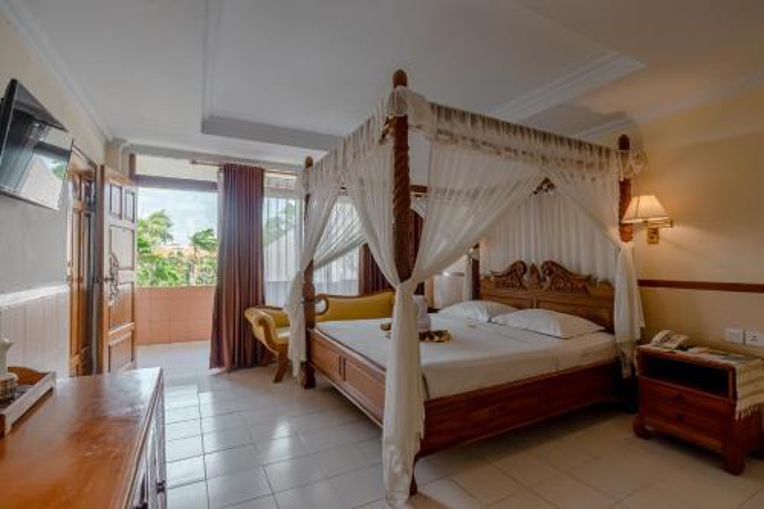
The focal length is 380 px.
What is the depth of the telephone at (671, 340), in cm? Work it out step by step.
Opposite edges: (651, 338), (687, 344)
Real size parallel to the image plane: about 27.5 cm
Size in pixels = sqrt((687 - 651)^2 + (344 - 338)^2) = 36 px
Depth = focal length * real size / size in pixels = 380 * 27.5 / 36 = 290.3 cm
